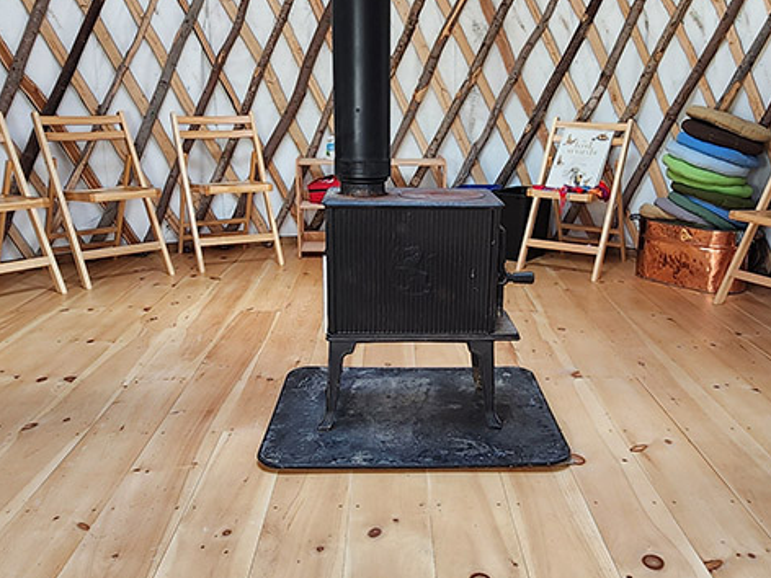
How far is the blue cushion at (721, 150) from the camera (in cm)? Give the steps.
Edges: (676, 137), (759, 166)
Actual span ≈ 38.0 cm
Apparent span = √((759 - 676)² + (166 - 137)²) = 88 px
Focal length ≈ 860 px
Distance from the camera = focal length × actual span / apparent span = 860 × 38.0 / 88 = 371.4 cm
